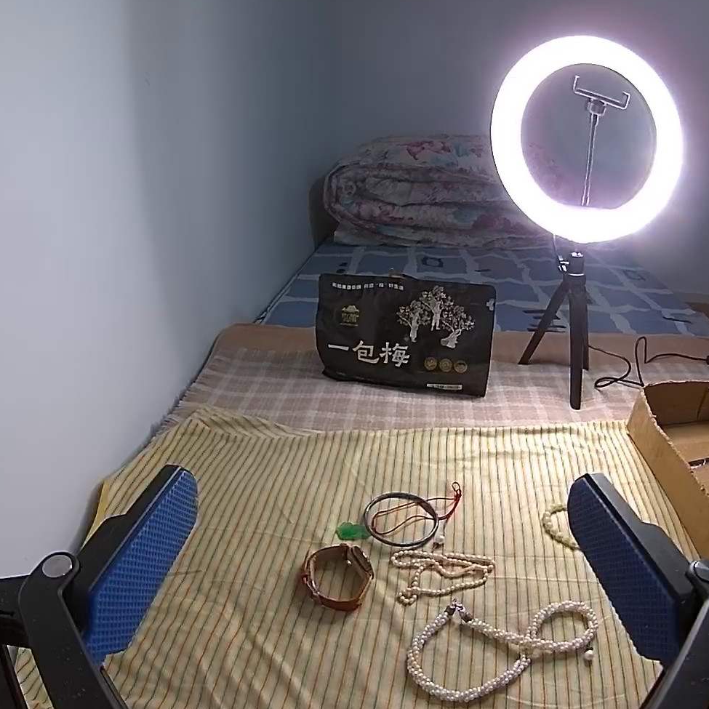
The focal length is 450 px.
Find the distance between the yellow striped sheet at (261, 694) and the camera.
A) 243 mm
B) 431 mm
A
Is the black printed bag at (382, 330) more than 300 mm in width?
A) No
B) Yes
A
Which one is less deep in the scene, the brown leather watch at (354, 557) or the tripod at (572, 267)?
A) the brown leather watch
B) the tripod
A
